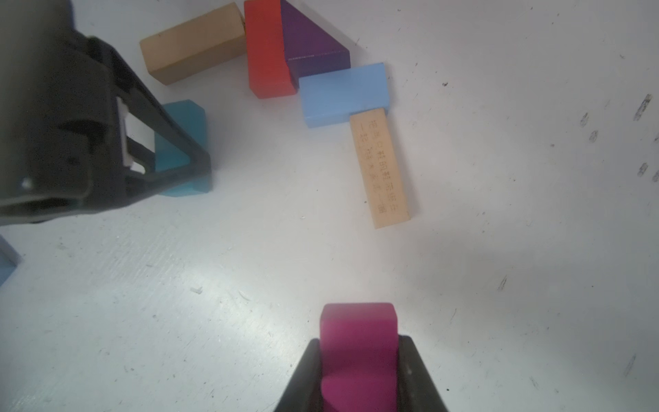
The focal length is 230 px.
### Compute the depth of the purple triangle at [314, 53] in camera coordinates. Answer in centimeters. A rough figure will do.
14 cm

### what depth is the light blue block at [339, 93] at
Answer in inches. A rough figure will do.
6 in

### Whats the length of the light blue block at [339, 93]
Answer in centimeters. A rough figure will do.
6 cm

